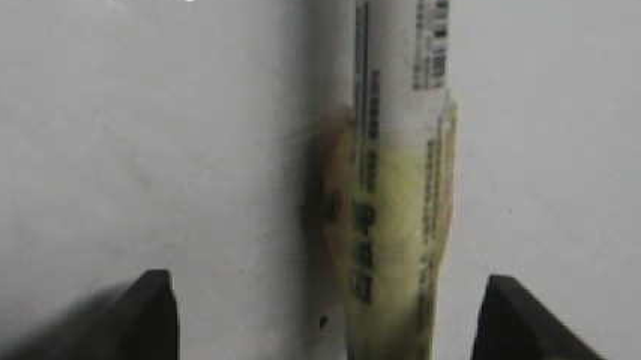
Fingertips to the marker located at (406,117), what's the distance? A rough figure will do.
Close to 3 cm.

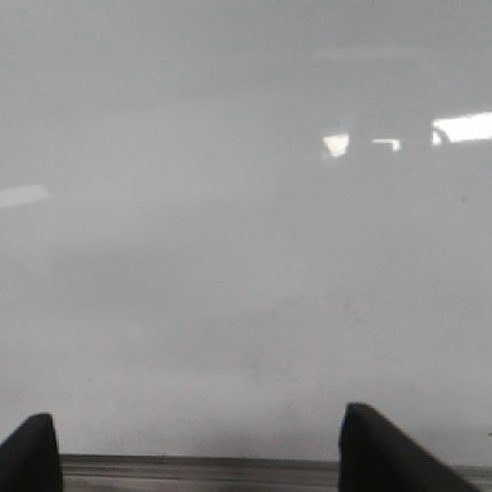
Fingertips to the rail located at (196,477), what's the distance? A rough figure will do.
Close to 11 cm.

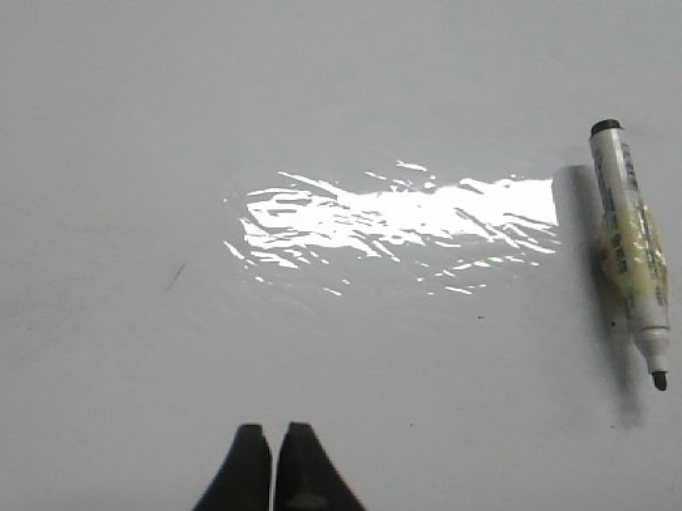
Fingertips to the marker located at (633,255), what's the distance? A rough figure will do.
Close to 23 cm.

